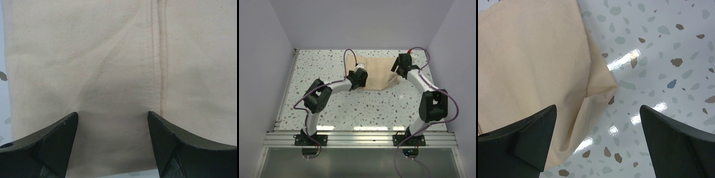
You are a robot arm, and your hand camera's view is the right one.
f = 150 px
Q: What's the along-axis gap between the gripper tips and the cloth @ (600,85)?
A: The cloth @ (600,85) is 3.7in ahead.
